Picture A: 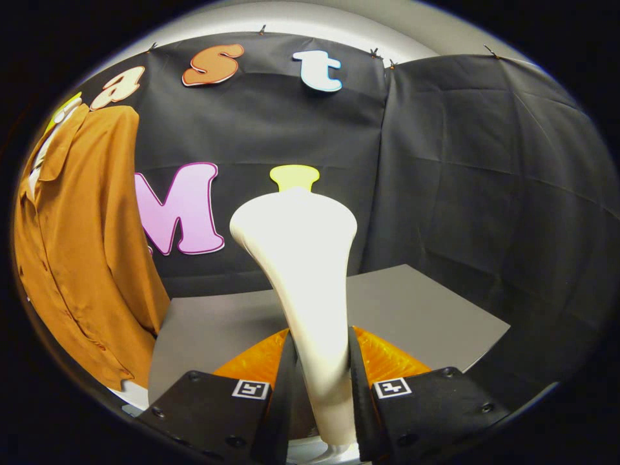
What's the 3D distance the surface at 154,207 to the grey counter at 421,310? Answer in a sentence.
The vector from the surface at 154,207 to the grey counter at 421,310 has a length of 28.9 inches.

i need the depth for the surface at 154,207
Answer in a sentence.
The z-distance from the camera to the surface at 154,207 is 20.3 inches.

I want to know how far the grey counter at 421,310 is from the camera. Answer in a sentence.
The grey counter at 421,310 lies at roughly 11.2 inches from the camera.

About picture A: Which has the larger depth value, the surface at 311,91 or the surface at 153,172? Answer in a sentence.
From the camera's viewpoint, the farther of the surface at 311,91 and the surface at 153,172 is the surface at 311,91.

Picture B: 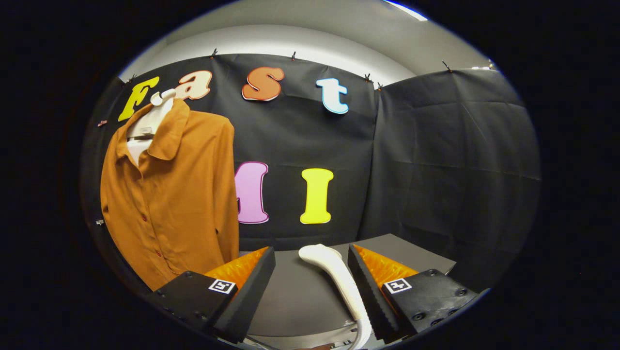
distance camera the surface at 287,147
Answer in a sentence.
The camera sees the surface at 287,147 at a depth of 28.1 inches.

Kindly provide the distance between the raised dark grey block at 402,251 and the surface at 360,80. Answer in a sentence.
The actual distance between the raised dark grey block at 402,251 and the surface at 360,80 is close to 44.4 inches.

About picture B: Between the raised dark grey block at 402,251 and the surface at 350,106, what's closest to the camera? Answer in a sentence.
Checking the raised dark grey block at 402,251 against the surface at 350,106, the one with less depth is the raised dark grey block at 402,251.

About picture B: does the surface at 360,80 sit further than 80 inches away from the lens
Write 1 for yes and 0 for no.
0

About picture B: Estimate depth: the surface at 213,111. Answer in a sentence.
The z-distance from the camera to the surface at 213,111 is 21.4 inches.

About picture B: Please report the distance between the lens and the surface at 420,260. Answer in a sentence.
The surface at 420,260 sits 11.9 inches from the camera.

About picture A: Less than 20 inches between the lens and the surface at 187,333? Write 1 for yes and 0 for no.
1

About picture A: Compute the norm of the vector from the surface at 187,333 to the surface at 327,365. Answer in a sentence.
The real-world distance between the surface at 187,333 and the surface at 327,365 is approximately 9.6 inches.

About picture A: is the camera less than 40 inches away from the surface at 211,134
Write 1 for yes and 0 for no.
1

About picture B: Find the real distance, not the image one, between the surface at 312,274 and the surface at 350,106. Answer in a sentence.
A straight line from the surface at 312,274 to the surface at 350,106 would be 36.7 inches long.

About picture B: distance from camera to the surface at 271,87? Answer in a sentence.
The surface at 271,87 has a depth from the camera of 25.0 inches.

